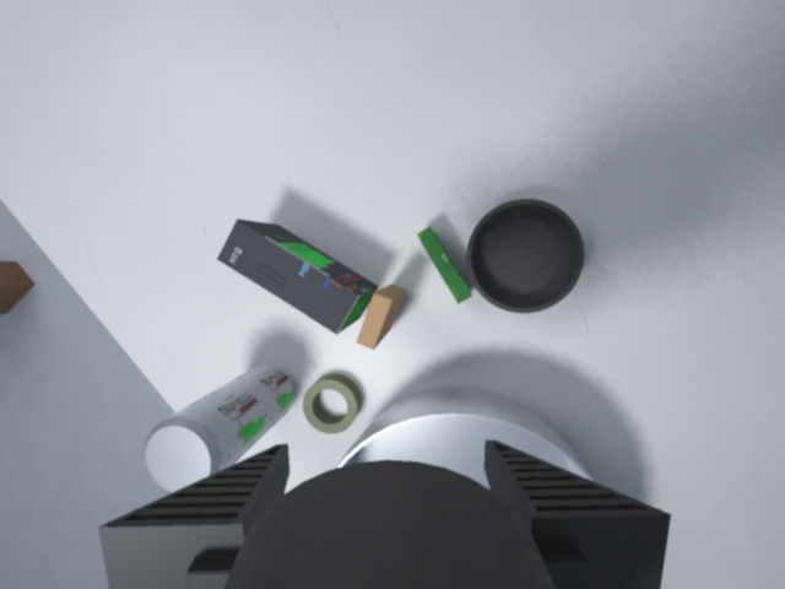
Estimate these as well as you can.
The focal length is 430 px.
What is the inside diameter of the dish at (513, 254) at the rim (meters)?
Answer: 0.08 m.
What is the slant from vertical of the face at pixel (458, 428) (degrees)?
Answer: 90°.
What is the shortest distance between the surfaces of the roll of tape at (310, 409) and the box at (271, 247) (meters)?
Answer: 0.05 m.
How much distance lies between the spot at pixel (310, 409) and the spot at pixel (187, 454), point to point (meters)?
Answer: 0.12 m.
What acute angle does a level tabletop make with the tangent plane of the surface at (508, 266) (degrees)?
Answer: 0°.
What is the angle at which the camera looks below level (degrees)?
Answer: 80°.
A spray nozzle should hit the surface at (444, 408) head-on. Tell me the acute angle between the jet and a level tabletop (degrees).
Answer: 1°.
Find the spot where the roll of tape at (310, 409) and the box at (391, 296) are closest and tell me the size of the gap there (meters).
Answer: 0.06 m.
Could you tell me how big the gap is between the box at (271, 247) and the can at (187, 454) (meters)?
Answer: 0.08 m.
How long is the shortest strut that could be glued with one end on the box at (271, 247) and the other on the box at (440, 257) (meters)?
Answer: 0.05 m.
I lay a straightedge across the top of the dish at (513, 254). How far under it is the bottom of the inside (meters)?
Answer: 0.03 m.
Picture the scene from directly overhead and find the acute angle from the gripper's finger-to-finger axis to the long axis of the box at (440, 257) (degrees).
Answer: 59°.
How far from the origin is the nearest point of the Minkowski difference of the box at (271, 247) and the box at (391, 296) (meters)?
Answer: 0.01 m.
